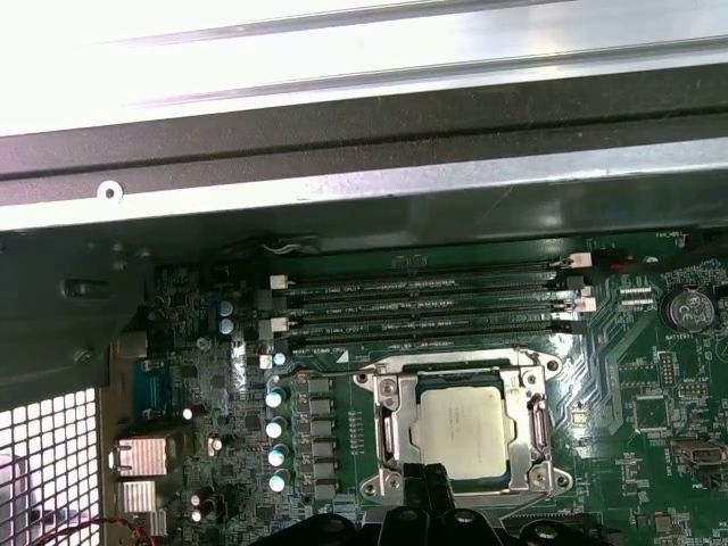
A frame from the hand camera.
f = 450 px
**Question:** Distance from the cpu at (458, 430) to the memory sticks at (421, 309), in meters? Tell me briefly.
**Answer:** The straight-line distance between the memory sticks at (421, 309) and the cpu at (458, 430) is 0.060 meters.

